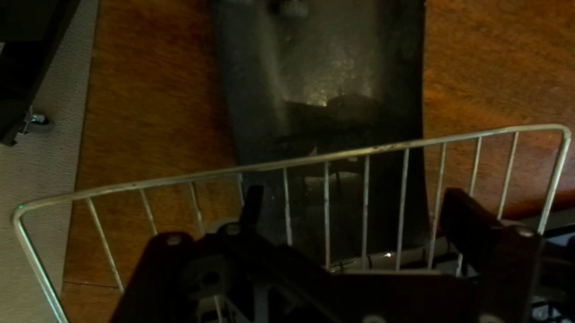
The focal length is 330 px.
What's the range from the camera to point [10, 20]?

about 18.8 in

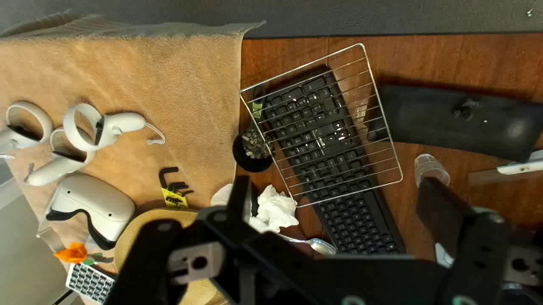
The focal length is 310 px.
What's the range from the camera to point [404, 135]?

about 21.3 in

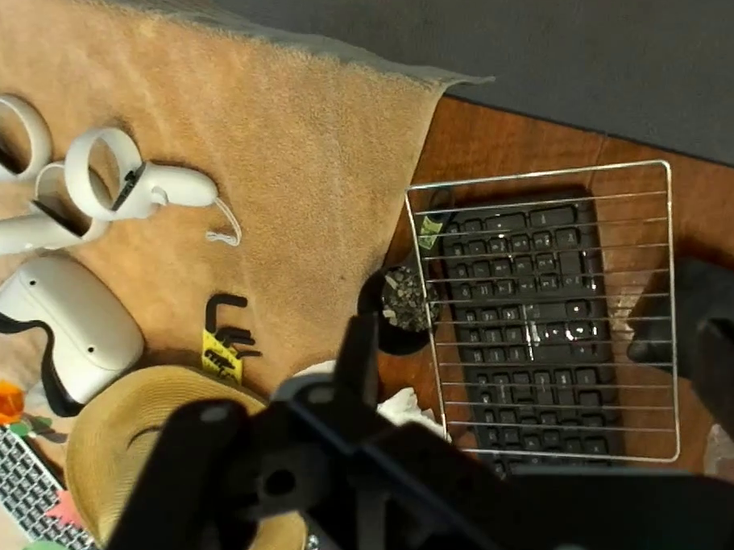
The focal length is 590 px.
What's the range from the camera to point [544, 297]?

about 20.0 in

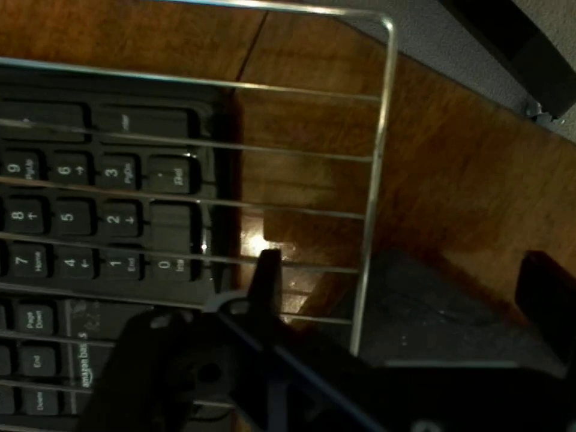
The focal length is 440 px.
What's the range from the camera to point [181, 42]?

about 7.4 in

